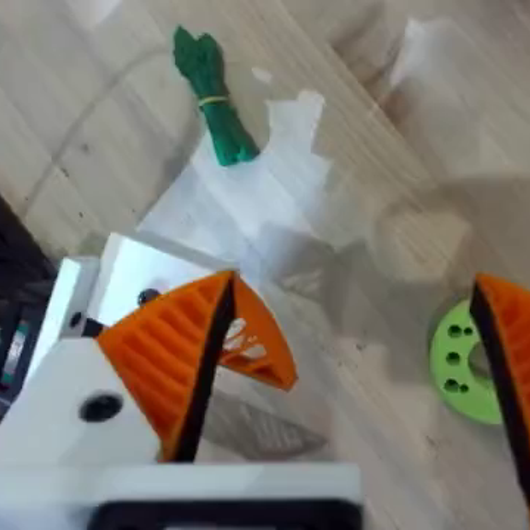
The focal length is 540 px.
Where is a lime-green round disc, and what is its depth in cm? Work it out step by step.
Location: (467, 389)
Opposite edges: (444, 316), (473, 418)
Apparent size = √((473 - 444)² + (418 - 316)²) = 106 px
True size ≈ 7.3 cm
Distance = focal length · true size / apparent size = 540 · 7.3 / 106 = 37.2 cm
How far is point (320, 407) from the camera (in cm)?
41.2
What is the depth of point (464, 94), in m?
0.365
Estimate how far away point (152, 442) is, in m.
0.107
